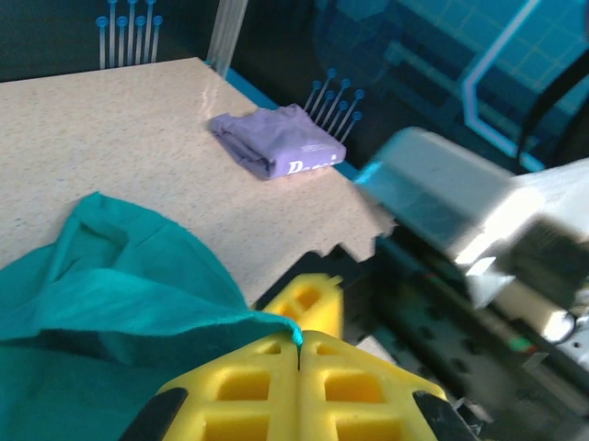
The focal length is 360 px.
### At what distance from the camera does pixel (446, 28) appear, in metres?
Maybe 0.569 m.

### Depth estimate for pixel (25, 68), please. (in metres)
Its depth is about 0.554 m.

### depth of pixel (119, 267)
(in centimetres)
Estimated at 39.7 cm.

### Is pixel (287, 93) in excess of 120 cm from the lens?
Nope.

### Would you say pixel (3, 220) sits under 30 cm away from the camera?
Nope.

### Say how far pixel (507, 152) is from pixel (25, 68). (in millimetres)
Just about 785 mm.

